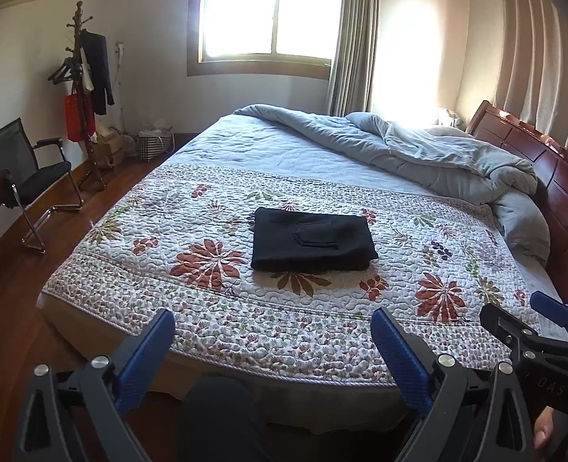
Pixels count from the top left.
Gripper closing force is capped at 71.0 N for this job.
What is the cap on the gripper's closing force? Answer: The closing force is capped at 71.0 N.
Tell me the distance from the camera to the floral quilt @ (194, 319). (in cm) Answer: The depth is 44.5 centimeters.
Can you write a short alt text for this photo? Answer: Robot grippers reach toward a large bed in a sunlit bedroom with a wooden floor.
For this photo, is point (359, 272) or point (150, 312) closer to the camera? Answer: The nearer one is point (150, 312).
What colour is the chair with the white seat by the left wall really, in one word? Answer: Black
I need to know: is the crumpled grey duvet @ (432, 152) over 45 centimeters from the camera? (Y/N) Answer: Y.
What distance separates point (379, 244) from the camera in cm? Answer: Depth: 69.0 centimeters.
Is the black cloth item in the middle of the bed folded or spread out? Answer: It is folded into a compact, roughly rectangular shape.
